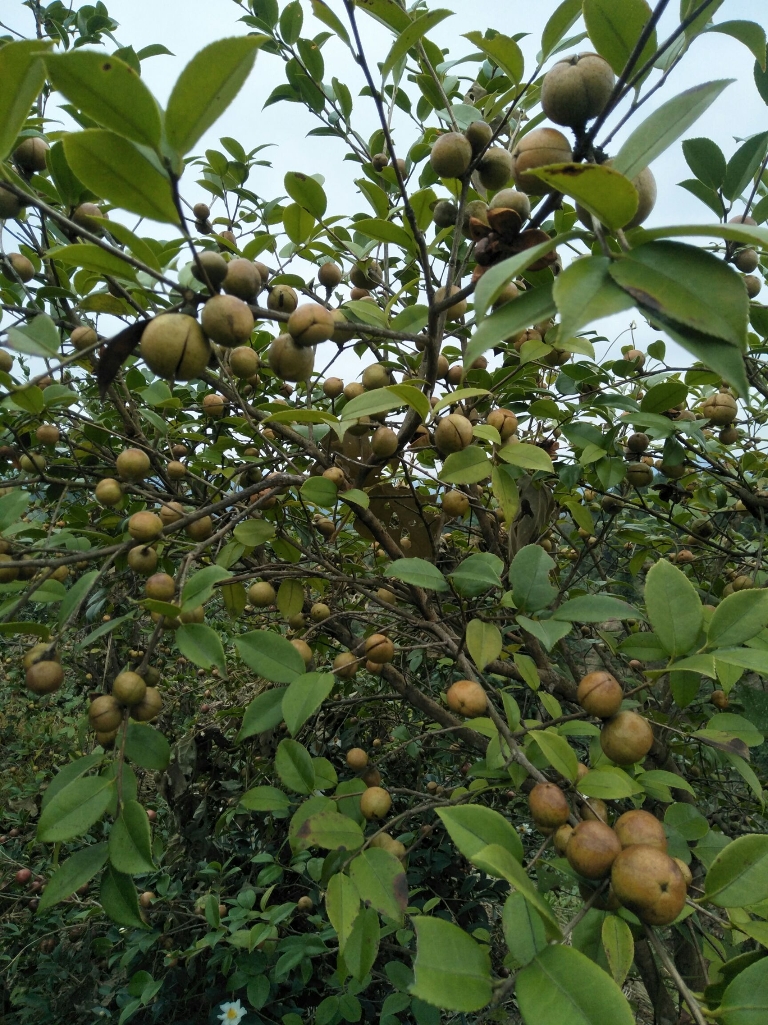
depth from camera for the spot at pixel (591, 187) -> The spot at pixel (591, 187) sits about 0.258m away.
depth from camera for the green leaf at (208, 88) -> The green leaf at (208, 88) sits about 0.292m away.
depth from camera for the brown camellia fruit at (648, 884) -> The brown camellia fruit at (648, 884) sits about 0.309m away.
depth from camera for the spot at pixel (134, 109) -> The spot at pixel (134, 109) sits about 0.293m away.
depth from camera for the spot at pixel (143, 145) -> The spot at pixel (143, 145) sits about 0.302m away.
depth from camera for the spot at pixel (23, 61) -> The spot at pixel (23, 61) sits about 0.310m away.
